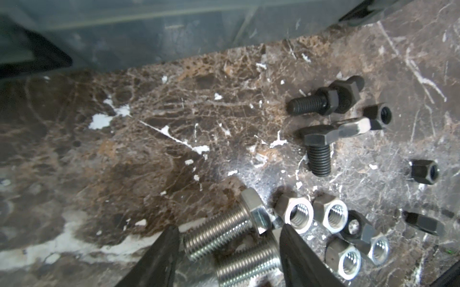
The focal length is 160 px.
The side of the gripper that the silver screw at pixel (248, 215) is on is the right.
